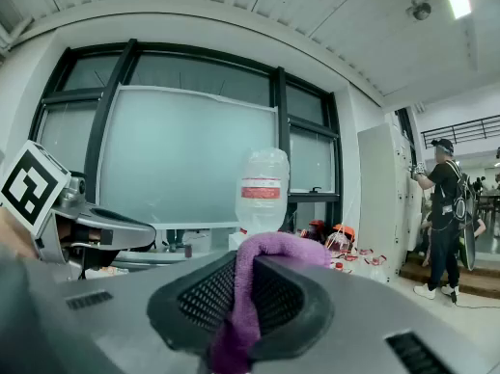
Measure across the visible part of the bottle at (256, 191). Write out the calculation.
Real span ≈ 25.2 cm
Opposite edges: (236, 190), (286, 194)
Apparent span = √((286 − 236)² + (194 − 190)²) = 50 px
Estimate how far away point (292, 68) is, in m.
1.496
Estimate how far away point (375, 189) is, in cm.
124.6
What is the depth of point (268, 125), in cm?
146.3
